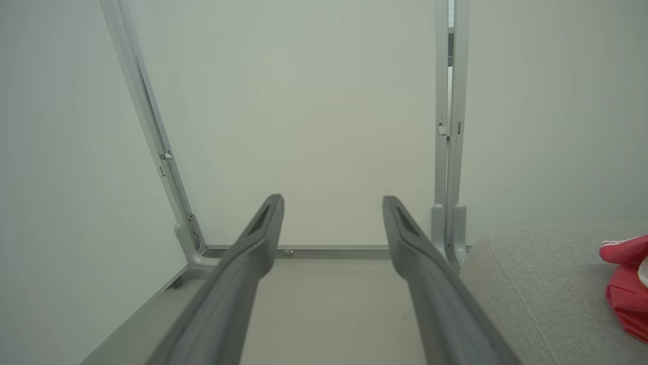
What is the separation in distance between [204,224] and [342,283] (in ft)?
2.046

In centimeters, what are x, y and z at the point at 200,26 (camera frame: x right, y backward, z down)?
(-39.2, -77.0, -49.4)

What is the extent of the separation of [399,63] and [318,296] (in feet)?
2.521

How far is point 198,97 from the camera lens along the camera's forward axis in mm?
856

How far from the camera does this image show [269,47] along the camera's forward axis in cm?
75.7

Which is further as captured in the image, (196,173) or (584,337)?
(196,173)

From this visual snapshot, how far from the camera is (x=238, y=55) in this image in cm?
78.1

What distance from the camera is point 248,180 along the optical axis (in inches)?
36.72

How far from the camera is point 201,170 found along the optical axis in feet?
3.136

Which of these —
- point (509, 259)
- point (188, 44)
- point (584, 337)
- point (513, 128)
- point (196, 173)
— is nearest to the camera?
point (584, 337)

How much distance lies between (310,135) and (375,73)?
10.82 inches

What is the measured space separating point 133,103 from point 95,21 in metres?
0.234

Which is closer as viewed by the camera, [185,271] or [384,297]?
[384,297]

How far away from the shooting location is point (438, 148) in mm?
765

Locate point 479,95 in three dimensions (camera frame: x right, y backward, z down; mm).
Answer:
(440, -693, -246)

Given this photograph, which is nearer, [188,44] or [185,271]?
[188,44]

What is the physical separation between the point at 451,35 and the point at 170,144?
3.323 feet

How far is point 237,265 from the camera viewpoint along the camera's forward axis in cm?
7.7

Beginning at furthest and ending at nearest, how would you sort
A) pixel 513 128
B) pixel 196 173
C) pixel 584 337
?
pixel 196 173 → pixel 513 128 → pixel 584 337

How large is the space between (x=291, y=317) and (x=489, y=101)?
86.3cm

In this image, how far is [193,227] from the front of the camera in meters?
1.041

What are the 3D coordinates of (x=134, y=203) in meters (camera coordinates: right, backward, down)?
(-0.589, -0.759, 0.068)

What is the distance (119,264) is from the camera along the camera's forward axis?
70.1 cm
